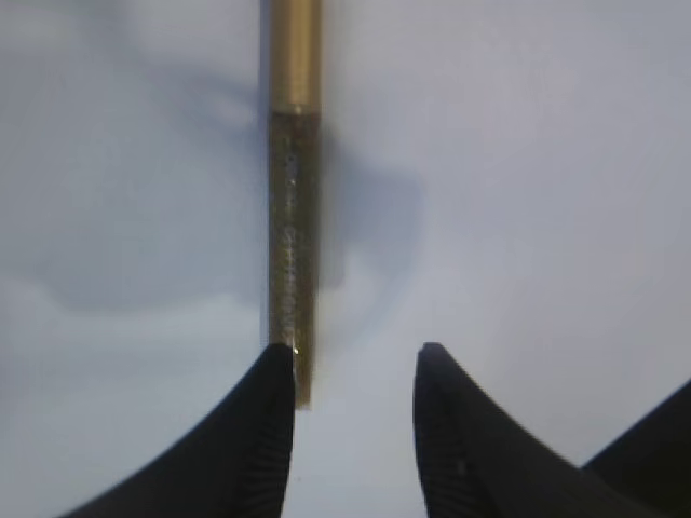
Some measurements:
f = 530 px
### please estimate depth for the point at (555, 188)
0.157 meters

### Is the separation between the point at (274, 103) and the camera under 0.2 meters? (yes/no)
yes

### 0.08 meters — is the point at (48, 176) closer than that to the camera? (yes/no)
no

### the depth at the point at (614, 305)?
0.176 meters

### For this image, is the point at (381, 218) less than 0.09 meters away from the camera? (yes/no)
no

